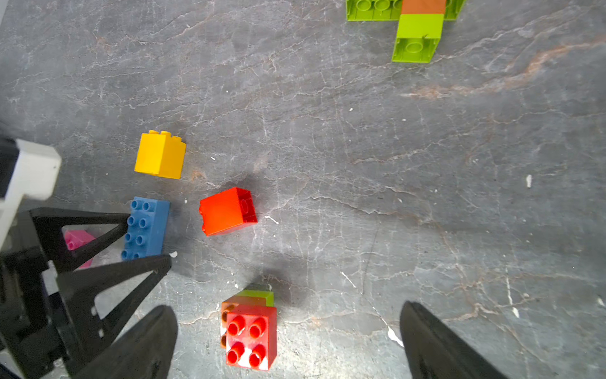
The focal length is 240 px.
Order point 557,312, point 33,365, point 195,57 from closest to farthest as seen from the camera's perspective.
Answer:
1. point 33,365
2. point 557,312
3. point 195,57

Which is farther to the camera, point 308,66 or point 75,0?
point 75,0

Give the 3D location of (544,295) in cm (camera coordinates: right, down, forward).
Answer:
(16.9, 6.9, 18.4)

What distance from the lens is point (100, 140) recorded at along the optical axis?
29.6cm

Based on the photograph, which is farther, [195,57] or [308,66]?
[195,57]

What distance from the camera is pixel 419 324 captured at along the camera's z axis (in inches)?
3.41

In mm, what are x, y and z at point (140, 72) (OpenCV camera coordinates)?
(-211, -142, 293)

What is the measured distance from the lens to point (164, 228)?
256 mm

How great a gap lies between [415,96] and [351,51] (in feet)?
0.243

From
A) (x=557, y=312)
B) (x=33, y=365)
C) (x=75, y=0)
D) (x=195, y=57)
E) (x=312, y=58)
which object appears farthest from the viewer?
(x=75, y=0)

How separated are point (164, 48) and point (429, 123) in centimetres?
31.4

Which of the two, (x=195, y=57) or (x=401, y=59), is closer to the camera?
(x=401, y=59)

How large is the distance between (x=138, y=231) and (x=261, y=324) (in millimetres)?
169

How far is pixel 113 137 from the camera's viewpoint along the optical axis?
0.291 metres

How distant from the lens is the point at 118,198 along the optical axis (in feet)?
0.914

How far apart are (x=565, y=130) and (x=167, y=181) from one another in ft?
1.177

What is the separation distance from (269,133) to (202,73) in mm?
114

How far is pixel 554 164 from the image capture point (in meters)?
0.190

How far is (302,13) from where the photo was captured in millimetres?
250

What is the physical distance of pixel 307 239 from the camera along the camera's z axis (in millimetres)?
224

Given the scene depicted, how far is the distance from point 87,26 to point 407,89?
448mm

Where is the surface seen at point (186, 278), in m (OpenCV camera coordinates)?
(-0.122, 0.085, 0.247)

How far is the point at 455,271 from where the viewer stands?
19.7 cm
